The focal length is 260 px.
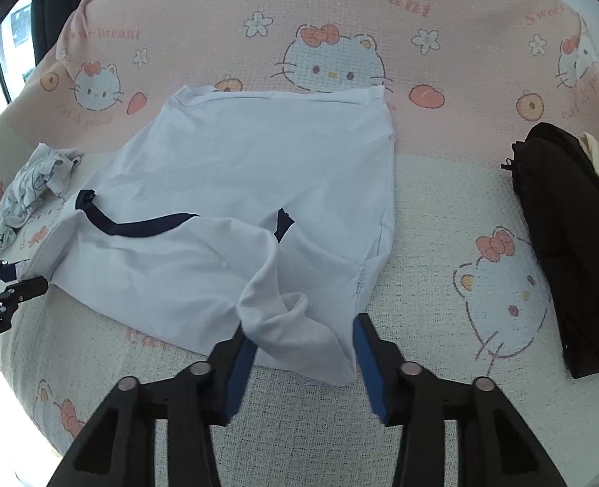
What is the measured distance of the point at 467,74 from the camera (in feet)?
1.006

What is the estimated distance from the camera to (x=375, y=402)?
0.225 ft

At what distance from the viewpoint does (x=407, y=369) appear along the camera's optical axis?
7.2 centimetres

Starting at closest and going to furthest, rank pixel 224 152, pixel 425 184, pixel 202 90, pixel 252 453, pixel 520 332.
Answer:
pixel 252 453 → pixel 520 332 → pixel 425 184 → pixel 224 152 → pixel 202 90

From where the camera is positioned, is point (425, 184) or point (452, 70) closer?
point (425, 184)

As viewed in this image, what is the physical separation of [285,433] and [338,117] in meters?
0.345

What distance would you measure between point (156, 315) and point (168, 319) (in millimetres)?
11

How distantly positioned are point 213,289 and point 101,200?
0.662 feet

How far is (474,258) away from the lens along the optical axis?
0.171 m

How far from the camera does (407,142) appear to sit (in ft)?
0.897

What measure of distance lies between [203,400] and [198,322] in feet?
0.264

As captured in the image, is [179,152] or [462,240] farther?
[179,152]

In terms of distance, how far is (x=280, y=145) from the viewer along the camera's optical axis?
27.2cm

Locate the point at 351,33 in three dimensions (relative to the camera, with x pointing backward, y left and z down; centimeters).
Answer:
(-32.3, -8.5, -36.4)

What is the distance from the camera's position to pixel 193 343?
0.139m

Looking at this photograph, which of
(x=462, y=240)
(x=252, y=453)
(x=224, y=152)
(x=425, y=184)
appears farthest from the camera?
(x=224, y=152)

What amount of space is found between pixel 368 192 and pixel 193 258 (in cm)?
15.0

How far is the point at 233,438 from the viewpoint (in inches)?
4.34

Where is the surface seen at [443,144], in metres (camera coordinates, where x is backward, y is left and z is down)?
(-0.272, -0.184, -0.128)

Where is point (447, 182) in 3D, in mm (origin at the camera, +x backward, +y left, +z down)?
(-228, -153, -65)

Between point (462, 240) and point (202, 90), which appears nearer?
point (462, 240)

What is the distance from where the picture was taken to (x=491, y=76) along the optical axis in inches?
11.25

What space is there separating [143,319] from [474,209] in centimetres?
29.6
